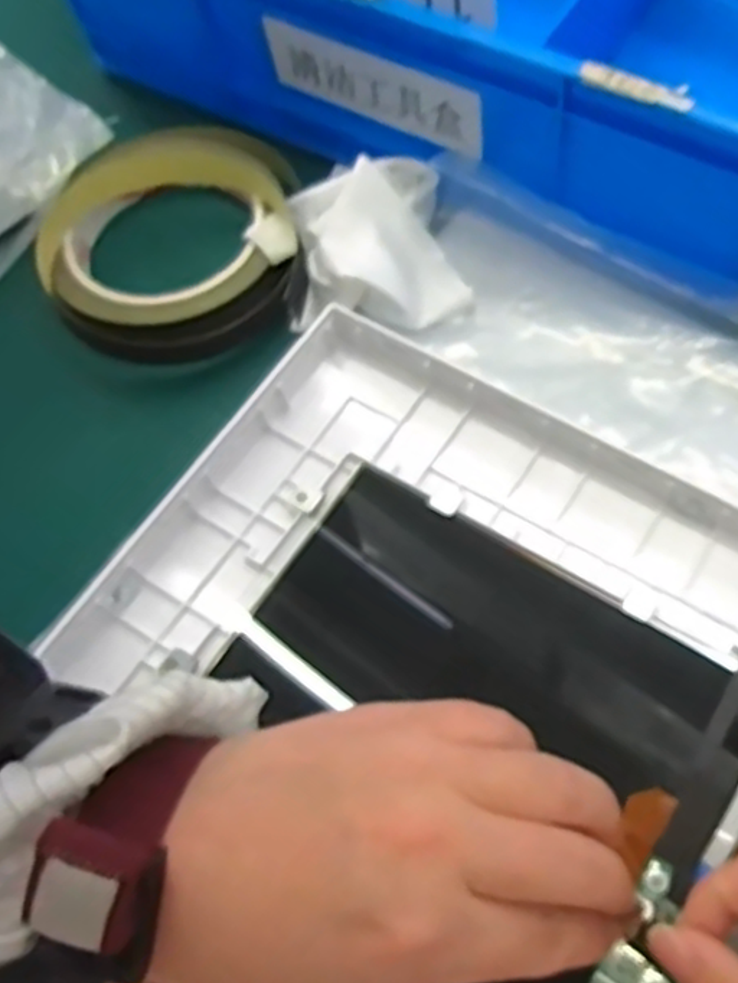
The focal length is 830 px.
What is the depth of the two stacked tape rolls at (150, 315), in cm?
34.2
